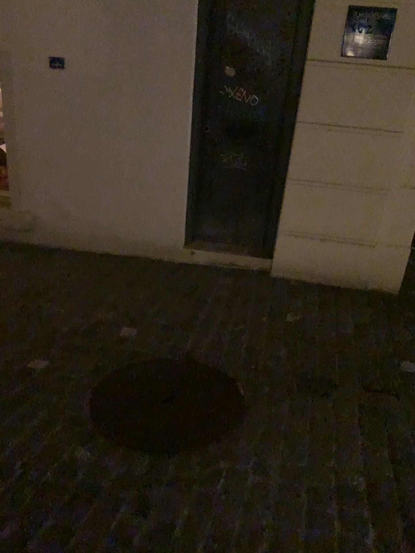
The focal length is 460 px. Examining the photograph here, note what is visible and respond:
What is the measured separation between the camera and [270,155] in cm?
343

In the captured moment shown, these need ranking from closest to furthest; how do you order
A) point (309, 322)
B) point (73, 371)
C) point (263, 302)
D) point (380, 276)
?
1. point (73, 371)
2. point (309, 322)
3. point (263, 302)
4. point (380, 276)

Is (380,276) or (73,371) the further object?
(380,276)

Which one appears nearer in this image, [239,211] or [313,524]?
[313,524]

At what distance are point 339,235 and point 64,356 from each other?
6.65ft

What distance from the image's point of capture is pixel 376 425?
6.74 ft

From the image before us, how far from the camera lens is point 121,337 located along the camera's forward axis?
262 cm

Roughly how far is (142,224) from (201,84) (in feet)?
3.67

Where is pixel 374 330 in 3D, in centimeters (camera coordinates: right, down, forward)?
(103, 37, 283)

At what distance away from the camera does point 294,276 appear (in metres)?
3.44

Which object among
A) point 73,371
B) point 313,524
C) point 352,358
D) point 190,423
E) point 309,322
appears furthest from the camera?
point 309,322

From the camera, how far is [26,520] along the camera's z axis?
1471 mm

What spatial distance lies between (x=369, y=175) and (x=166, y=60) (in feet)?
5.14

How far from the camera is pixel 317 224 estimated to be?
329 centimetres

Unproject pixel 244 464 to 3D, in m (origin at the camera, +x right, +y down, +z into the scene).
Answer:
(0.14, 0.74, 1.76)

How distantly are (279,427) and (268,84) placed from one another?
7.79ft

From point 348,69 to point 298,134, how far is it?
1.58 feet

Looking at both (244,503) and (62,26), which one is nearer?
(244,503)

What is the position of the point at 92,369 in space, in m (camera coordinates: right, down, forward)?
(-0.57, 0.50, 2.32)

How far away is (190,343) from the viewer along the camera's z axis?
2596 millimetres

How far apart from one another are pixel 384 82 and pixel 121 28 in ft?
5.75

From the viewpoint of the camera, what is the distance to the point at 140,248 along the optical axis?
366 cm

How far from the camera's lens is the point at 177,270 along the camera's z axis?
11.3ft
